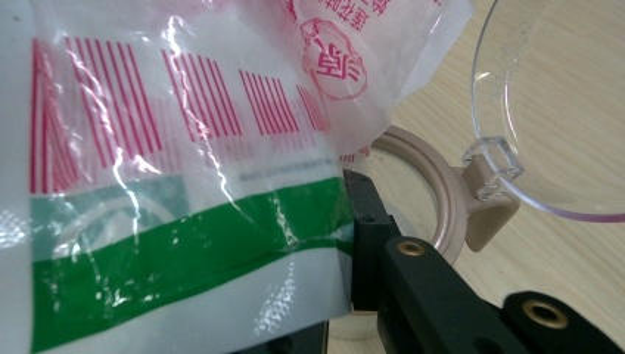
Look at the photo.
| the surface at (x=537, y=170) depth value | 23.2 cm |
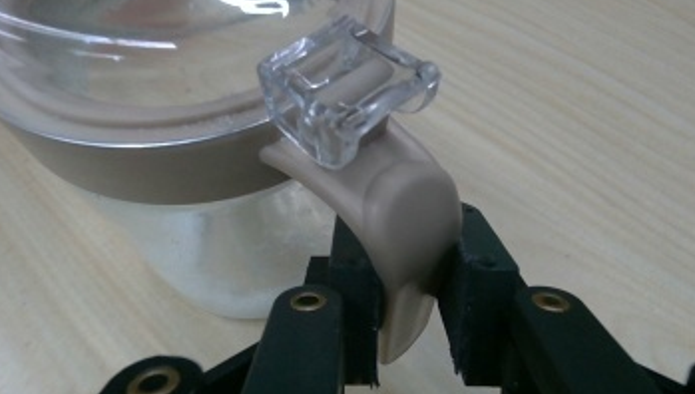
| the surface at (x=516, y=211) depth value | 16.4 cm |
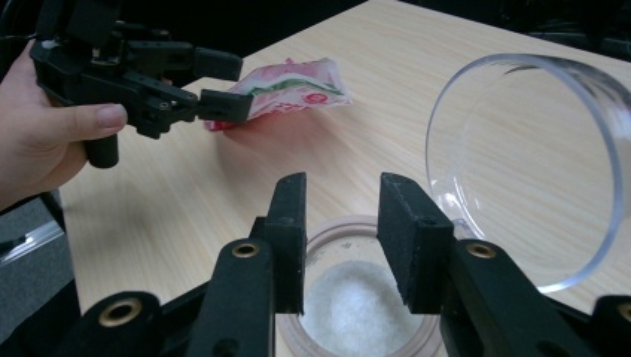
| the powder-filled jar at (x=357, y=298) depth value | 15.4 cm |
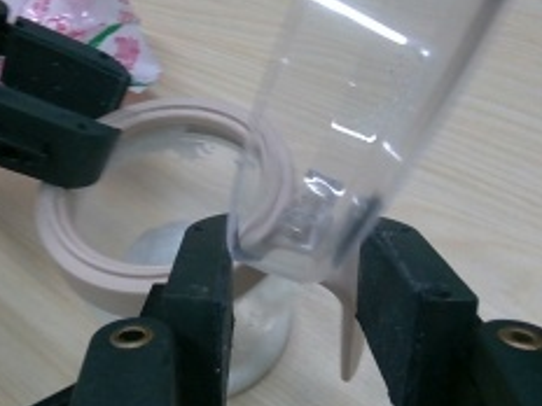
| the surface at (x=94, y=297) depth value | 13.9 cm |
